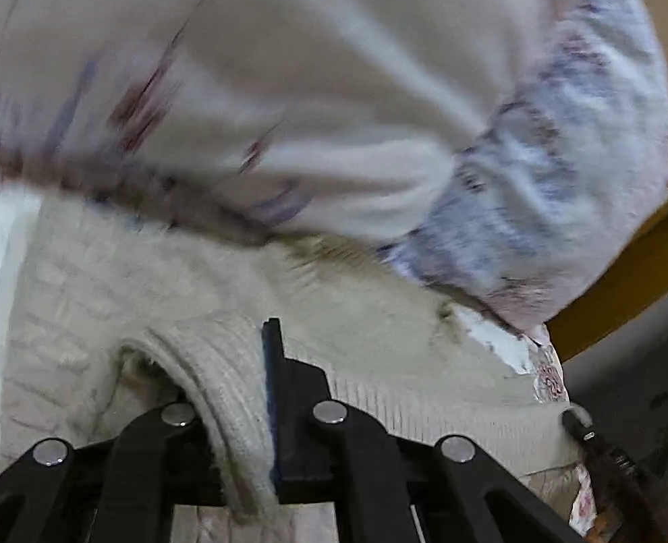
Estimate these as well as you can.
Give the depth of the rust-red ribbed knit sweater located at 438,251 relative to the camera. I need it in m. No rust-red ribbed knit sweater in this image
Where along the depth axis is the surface at 475,338, counting from the camera? I need it in m. 0.425
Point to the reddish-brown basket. Not in this picture
For this image, is the surface at 480,5 less than 0.4 metres away from the camera? Yes
Is there a cream ribbed knit sweater in view? Yes
